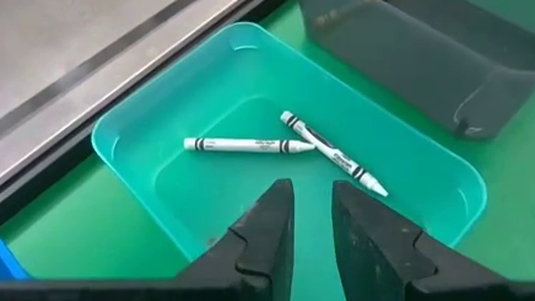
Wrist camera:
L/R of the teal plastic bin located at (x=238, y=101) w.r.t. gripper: left
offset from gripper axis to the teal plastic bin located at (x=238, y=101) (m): 0.040 to the left, 0.030 down
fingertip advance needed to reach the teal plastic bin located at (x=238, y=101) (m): 0.196
